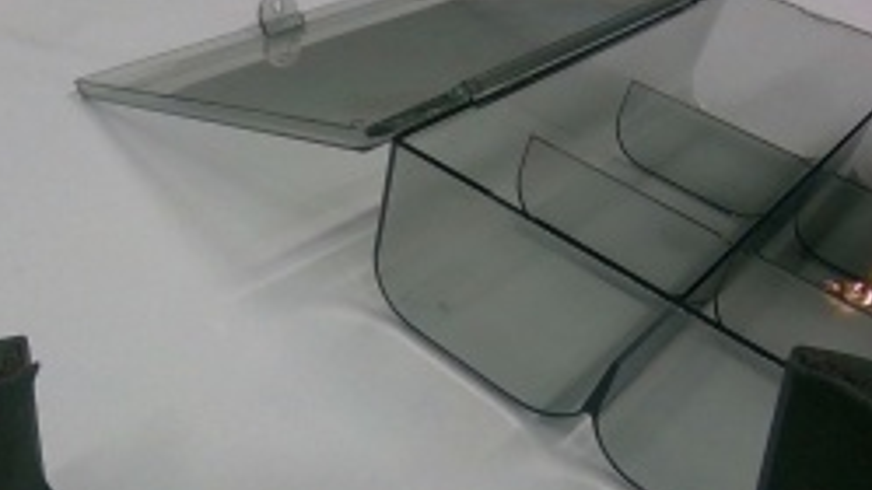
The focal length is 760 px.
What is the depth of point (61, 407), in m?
0.157
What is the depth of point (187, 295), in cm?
18.5
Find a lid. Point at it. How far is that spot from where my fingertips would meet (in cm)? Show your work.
Where the fingertips would meet: pixel (394, 397), depth ≈ 11.4 cm
Lid: pixel (341, 75), depth ≈ 27.0 cm
Ahead = object depth − fingertip depth = 27.0 − 11.4 = 15.6 cm
Right of the fingertips ≈ -0.5 cm
Down from the fingertips ≈ -10.4 cm
Straight-line distance = √(ahead² + right² + down²) = √(15.6² + (-0.5)² + (-10.4)²) = 18.8 cm
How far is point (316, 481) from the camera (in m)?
0.151
